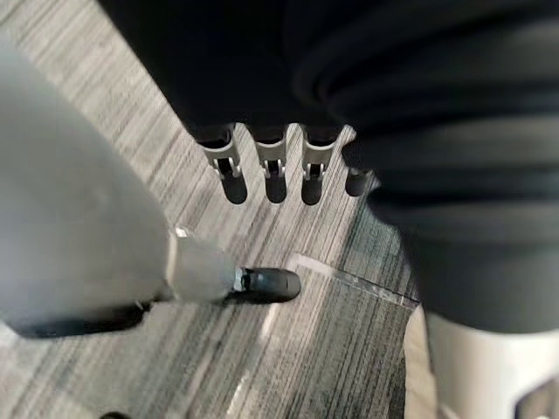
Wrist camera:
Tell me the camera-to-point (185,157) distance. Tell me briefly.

Looks like 54.9 centimeters.

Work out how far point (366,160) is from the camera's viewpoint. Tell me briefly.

About 6.5 centimeters.

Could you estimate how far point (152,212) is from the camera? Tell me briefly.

It's 14.4 centimeters away.

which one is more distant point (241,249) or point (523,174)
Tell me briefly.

It would be point (241,249).

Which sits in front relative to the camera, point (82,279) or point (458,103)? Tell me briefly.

It looks like point (458,103) is nearer.

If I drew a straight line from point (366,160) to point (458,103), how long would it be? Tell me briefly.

~2.1 centimeters

